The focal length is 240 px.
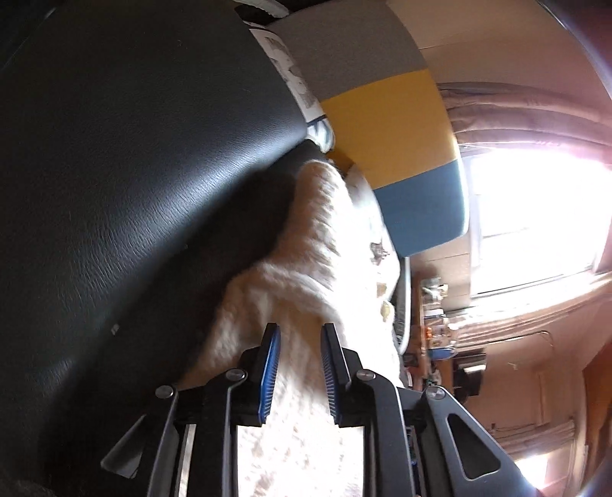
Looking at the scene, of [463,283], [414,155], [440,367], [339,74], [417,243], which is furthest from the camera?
[440,367]

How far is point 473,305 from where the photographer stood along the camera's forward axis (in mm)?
1433

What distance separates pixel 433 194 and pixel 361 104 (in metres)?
0.450

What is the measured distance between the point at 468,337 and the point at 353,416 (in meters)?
1.858

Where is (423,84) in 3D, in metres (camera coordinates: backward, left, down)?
(-0.551, -0.427, -0.635)

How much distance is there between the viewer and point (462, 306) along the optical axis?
149.9 cm

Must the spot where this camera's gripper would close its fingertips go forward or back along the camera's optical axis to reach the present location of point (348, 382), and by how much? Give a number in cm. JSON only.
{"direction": "back", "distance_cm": 5.5}

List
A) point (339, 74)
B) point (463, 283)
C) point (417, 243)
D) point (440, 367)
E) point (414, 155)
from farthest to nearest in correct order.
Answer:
point (440, 367) → point (463, 283) → point (417, 243) → point (414, 155) → point (339, 74)

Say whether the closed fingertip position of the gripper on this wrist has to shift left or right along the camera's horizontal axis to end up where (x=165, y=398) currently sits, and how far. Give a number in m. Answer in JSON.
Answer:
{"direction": "left", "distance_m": 0.046}

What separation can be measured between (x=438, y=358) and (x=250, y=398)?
7.341ft

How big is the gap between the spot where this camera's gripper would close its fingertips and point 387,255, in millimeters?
731

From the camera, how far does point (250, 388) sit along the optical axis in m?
0.072

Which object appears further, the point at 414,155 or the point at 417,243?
the point at 417,243

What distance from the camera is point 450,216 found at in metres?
0.860

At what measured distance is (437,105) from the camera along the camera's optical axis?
58.9 cm

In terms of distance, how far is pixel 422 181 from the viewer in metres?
0.778

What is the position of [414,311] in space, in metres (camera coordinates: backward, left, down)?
(-1.249, -0.664, 0.270)

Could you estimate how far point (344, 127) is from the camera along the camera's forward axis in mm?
694

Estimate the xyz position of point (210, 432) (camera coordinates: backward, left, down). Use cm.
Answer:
(-4.8, 2.4, 4.5)

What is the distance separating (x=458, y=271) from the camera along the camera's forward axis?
4.325 feet

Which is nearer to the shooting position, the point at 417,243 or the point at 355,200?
the point at 355,200

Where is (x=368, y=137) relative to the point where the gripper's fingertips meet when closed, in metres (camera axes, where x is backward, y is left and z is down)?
(-0.574, -0.235, -0.482)

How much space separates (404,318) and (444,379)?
1612 millimetres

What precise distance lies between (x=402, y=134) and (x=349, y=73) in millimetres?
284

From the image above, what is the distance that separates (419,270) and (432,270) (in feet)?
0.285

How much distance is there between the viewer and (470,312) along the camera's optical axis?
1388mm

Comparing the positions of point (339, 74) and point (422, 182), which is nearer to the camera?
point (339, 74)
